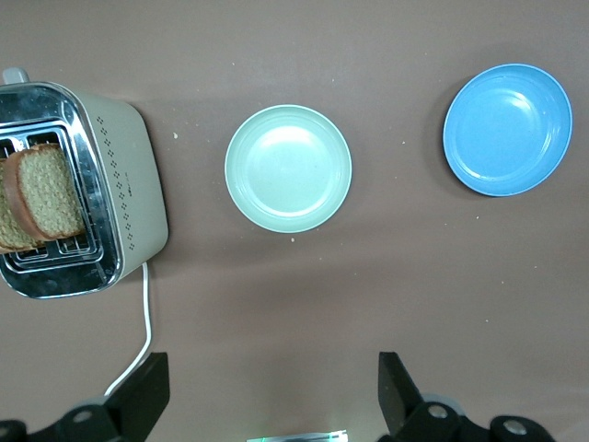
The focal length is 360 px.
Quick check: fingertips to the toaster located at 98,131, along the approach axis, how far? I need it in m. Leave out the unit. 0.264
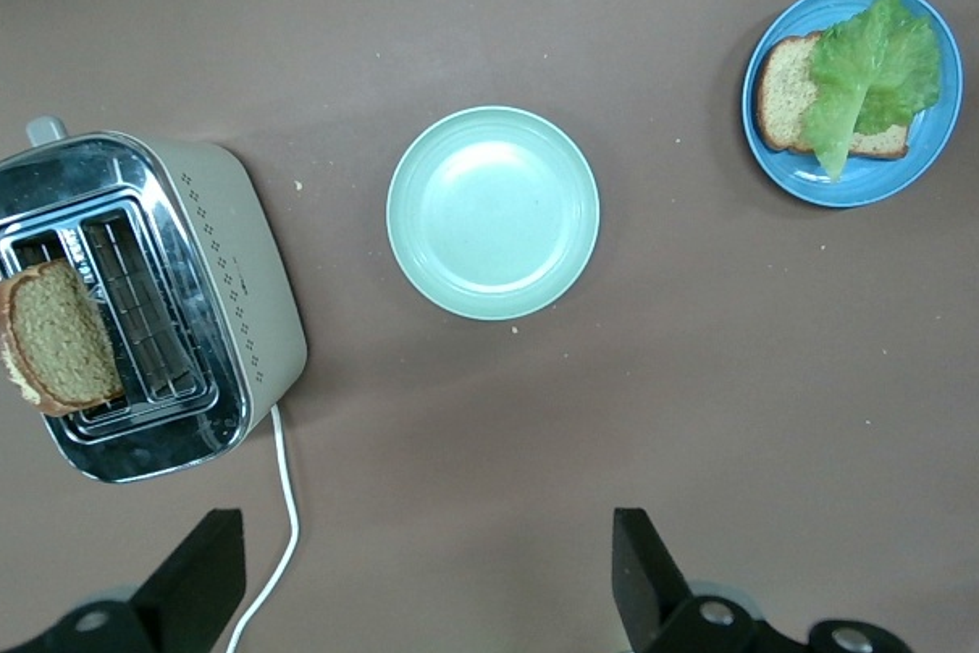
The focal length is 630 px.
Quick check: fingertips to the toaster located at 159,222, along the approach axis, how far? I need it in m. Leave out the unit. 0.273
